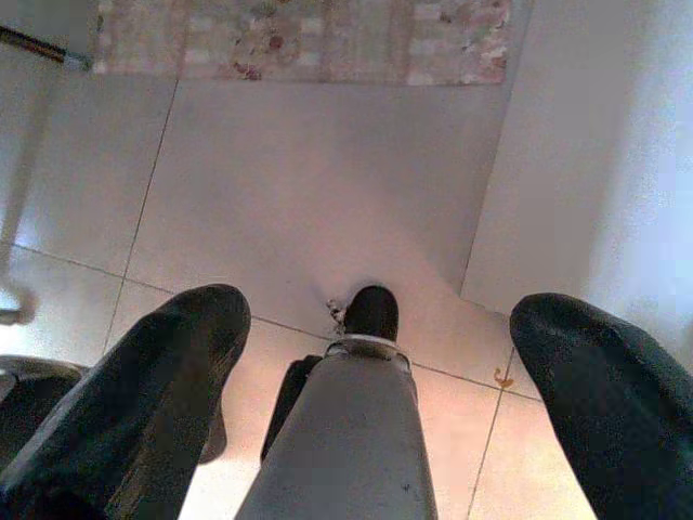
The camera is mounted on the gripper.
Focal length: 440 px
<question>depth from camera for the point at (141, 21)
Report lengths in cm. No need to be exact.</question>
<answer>67 centimeters</answer>
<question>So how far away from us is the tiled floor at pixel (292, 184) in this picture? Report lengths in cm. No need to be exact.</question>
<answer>63 centimeters</answer>
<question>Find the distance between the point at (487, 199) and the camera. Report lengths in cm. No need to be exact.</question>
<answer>58 centimeters</answer>
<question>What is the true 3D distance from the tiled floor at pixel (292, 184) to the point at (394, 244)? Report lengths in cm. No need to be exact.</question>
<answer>17 centimeters</answer>
